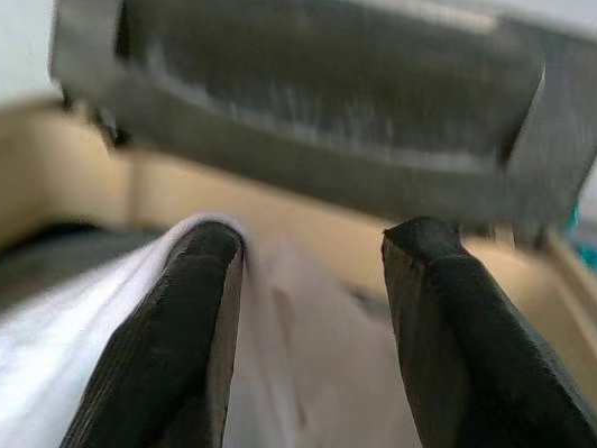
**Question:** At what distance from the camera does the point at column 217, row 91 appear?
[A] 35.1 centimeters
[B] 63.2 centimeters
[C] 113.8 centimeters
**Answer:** A

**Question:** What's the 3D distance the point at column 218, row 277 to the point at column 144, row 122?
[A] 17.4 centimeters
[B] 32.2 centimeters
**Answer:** B

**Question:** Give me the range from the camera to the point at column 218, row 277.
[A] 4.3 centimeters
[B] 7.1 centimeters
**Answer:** B

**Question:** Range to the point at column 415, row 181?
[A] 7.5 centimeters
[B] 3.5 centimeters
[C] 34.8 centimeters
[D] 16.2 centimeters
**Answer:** C

